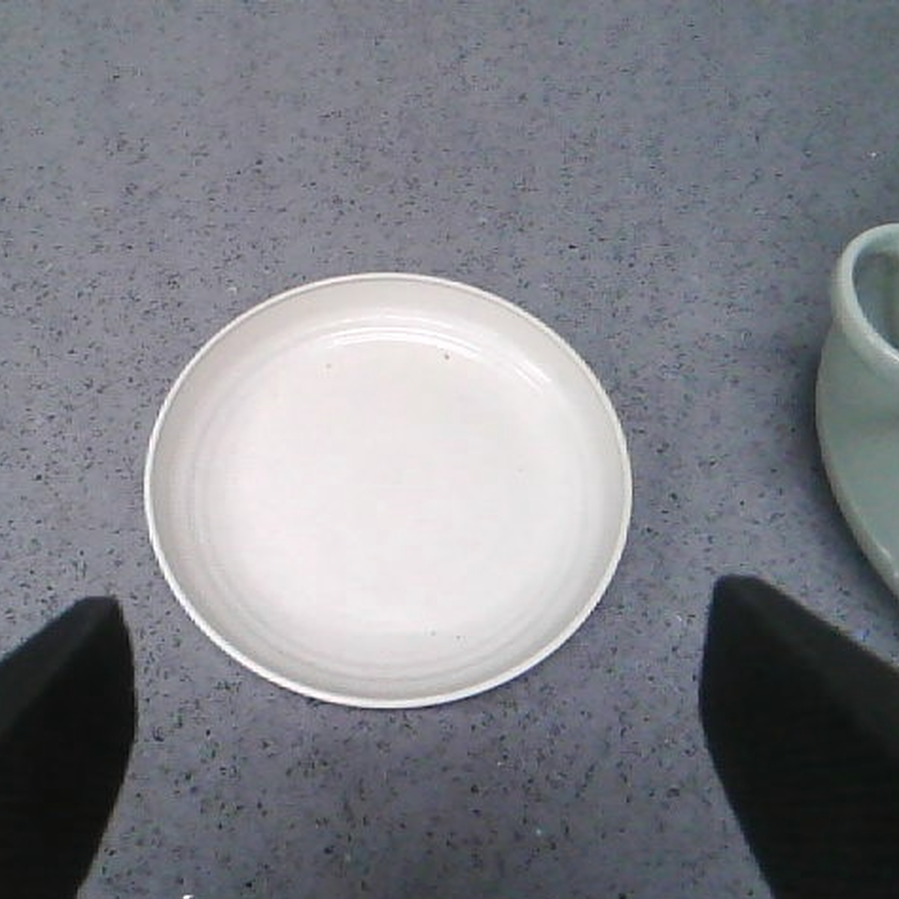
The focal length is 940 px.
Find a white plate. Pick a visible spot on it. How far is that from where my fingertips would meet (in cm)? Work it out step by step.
Where the fingertips would meet: pixel (419, 650), depth ≈ 12.0 cm
White plate: pixel (390, 483), depth ≈ 39.9 cm
Forward = object depth - fingertip depth = 39.9 - 12.0 = 27.9 cm
Right of the fingertips ≈ -1.1 cm
Down from the fingertips ≈ -0.1 cm
Distance = sqrt(forward^2 + right^2 + down^2) = sqrt(27.9^2 + (-1.1)^2 + (-0.1)^2) = 27.9 cm
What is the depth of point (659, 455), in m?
0.423
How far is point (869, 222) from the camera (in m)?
0.501
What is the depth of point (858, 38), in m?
0.585
